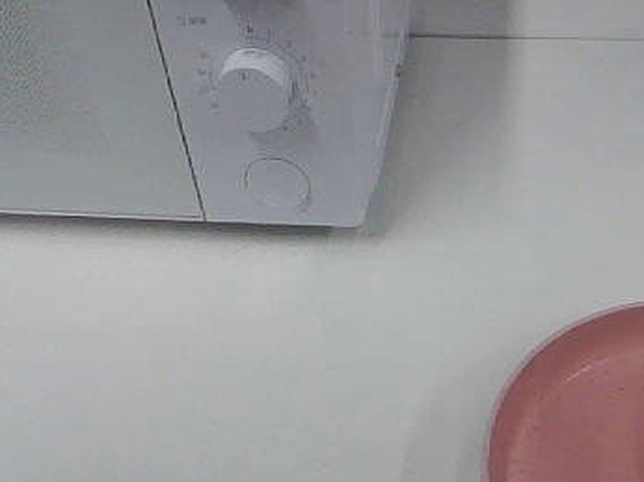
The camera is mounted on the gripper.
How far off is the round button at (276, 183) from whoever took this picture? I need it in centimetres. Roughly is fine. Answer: 50
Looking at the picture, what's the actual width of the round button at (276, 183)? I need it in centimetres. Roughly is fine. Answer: 4
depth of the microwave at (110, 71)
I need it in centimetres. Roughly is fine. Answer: 46
